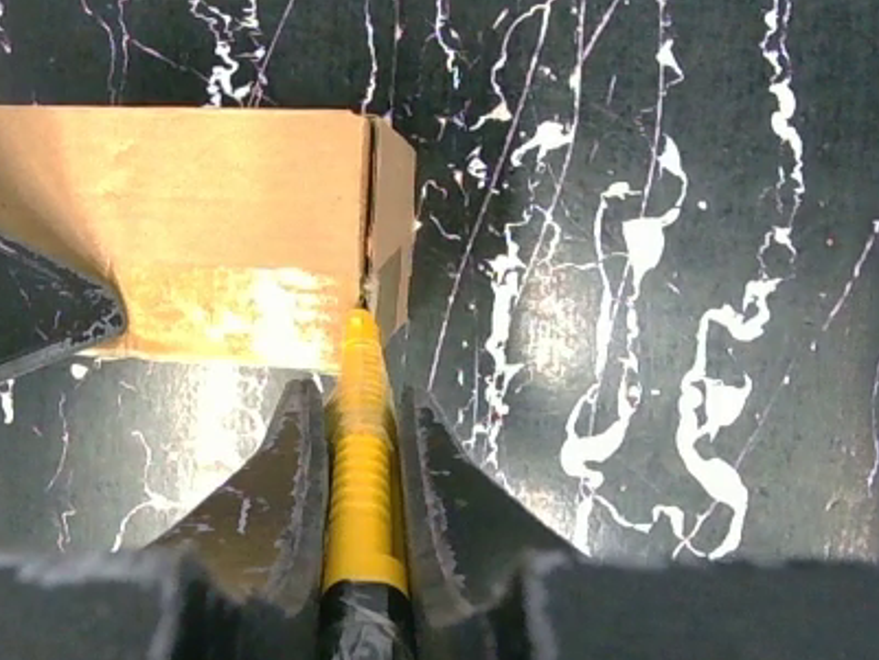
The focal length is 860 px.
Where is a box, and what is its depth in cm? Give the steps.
Pixel: (233, 226)
Opposite edges: (171, 360), (176, 108)
Size in the image = sqrt((176 - 171)^2 + (360 - 108)^2) = 252 px
True size: about 6.1 cm
Depth = focal length * true size / size in the image = 860 * 6.1 / 252 = 20.8 cm
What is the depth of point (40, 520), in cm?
33.0
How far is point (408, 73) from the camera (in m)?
0.298
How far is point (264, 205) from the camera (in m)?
0.203
